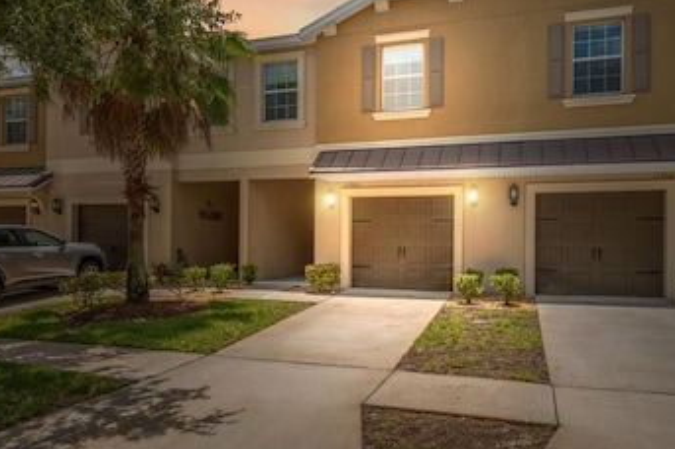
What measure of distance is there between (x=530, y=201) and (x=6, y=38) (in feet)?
36.1

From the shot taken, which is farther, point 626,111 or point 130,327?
point 626,111

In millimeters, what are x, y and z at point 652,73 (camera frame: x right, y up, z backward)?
(7367, 3523, -11789)

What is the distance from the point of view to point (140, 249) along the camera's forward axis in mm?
11214

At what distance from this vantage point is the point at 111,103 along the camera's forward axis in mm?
10851

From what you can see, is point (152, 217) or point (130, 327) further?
point (152, 217)

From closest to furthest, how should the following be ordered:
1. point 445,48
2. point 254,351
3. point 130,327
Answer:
point 254,351
point 130,327
point 445,48

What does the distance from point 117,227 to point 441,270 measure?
1072 centimetres

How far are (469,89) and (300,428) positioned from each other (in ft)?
34.5

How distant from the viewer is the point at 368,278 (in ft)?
46.8

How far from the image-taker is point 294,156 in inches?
587

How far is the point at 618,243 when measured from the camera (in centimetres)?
1236

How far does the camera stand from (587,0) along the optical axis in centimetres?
1223

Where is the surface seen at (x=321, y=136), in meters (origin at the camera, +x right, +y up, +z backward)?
(-0.41, 2.48, -14.54)

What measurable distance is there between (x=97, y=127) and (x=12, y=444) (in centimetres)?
772

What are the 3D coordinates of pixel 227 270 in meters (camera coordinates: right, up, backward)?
(-2.85, -1.20, -13.58)

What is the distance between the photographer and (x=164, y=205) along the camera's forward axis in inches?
640

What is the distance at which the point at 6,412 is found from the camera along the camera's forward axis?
5.53 meters

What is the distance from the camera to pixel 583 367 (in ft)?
22.1

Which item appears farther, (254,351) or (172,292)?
(172,292)

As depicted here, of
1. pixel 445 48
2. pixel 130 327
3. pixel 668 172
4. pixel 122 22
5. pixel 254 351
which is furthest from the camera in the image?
pixel 445 48

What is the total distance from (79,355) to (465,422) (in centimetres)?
580

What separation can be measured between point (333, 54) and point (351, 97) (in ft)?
4.43
